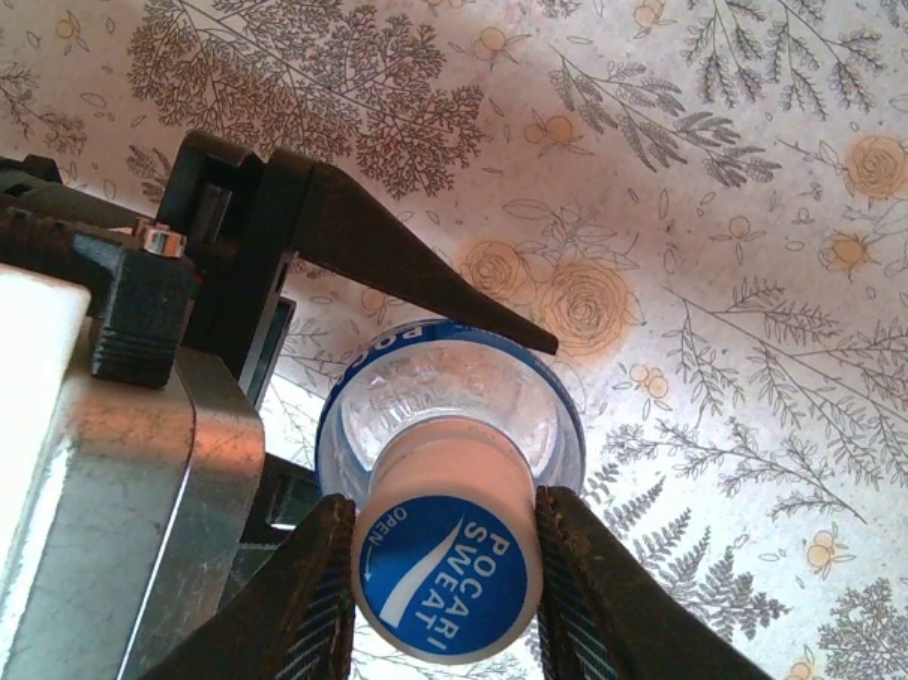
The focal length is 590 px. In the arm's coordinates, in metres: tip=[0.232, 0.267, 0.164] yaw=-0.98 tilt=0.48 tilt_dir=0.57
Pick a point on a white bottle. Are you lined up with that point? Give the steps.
White bottle: pixel (447, 421)
Spot straight below the gripper: (443, 521)
Error right in the picture ~ 0.001 m
Error up in the picture ~ 0.015 m
Picture right, in the arm's axes = (cos(yaw), sin(yaw)) = (cos(-0.98), sin(-0.98)) = (0.557, -0.830)
Picture up, in the arm's axes = (-sin(yaw), cos(yaw)) = (0.830, 0.557)
Move = error right * picture right + error up * picture up = 0.001 * (0.557, -0.830) + 0.015 * (0.830, 0.557) = (0.013, 0.008) m
Goal = tip + move = (0.232, 0.267) + (0.013, 0.008) = (0.245, 0.275) m
Distance to move = sqrt(0.013**2 + 0.008**2) = 0.015 m
Lined up (within 0.02 m)? 0.015 < 0.02, so yes
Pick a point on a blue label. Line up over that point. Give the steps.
Blue label: pixel (444, 574)
Spot straight below the gripper: (443, 521)
Error right in the picture ~ 0.000 m
Error up in the picture ~ -0.005 m
Picture right, in the arm's axes = (cos(yaw), sin(yaw)) = (cos(-0.98), sin(-0.98)) = (0.557, -0.830)
Picture up, in the arm's axes = (-sin(yaw), cos(yaw)) = (0.830, 0.557)
Move = error right * picture right + error up * picture up = 0.000 * (0.557, -0.830) + (-0.005) * (0.830, 0.557) = (-0.004, -0.003) m
Goal = tip + move = (0.232, 0.267) + (-0.004, -0.003) = (0.228, 0.264) m
Distance to move = sqrt((-0.004)**2 + (-0.003)**2) = 0.005 m
Lined up before the move (within 0.02 m)? 0.005 < 0.02, so yes
